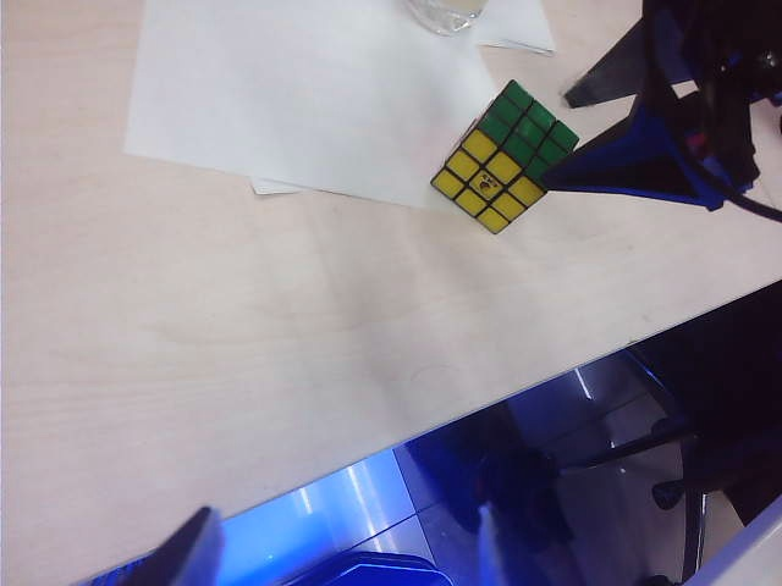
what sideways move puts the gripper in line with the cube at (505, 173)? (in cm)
Right 6.8 cm.

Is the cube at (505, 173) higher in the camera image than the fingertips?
Yes.

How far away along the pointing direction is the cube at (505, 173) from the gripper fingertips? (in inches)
Around 10.2 in.

